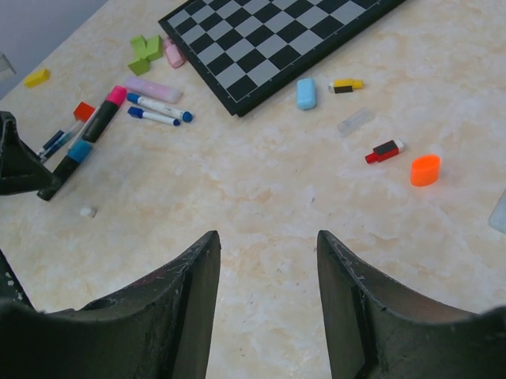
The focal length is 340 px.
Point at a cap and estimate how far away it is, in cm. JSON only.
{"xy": [425, 165], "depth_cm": 31.5}
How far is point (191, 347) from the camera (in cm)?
9.4
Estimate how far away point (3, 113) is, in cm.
37.3
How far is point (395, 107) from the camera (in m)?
0.39
